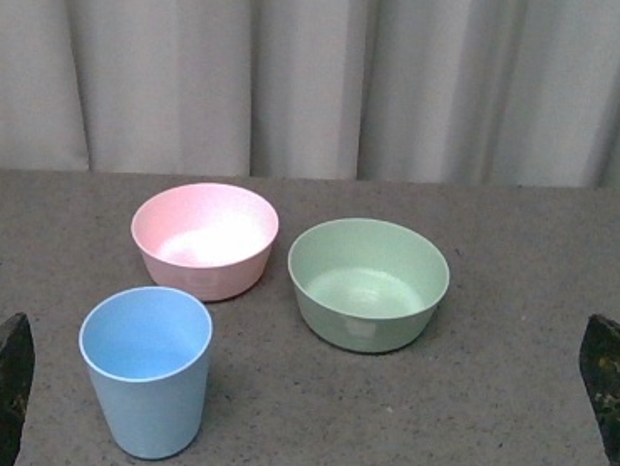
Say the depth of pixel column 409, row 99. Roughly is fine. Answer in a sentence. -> Pixel column 409, row 99 is at a depth of 69 centimetres.
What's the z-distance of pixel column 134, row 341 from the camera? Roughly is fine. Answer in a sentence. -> The distance from the camera to pixel column 134, row 341 is 42 centimetres.
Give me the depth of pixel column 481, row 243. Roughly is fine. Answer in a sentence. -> The z-distance from the camera to pixel column 481, row 243 is 62 centimetres.
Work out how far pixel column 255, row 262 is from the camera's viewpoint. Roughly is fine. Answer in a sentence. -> The distance between the lens and pixel column 255, row 262 is 52 centimetres.
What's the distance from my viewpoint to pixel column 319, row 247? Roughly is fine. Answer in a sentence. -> Looking through the camera, pixel column 319, row 247 is about 54 centimetres away.
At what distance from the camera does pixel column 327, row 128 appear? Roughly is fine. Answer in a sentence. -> The estimated depth of pixel column 327, row 128 from the camera is 68 centimetres.
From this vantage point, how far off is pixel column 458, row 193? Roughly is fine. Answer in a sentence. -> From where the picture was taken, pixel column 458, row 193 is about 70 centimetres away.
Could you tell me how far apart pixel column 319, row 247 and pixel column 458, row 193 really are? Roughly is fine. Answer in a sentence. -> distance from pixel column 319, row 247 to pixel column 458, row 193 is roughly 21 centimetres
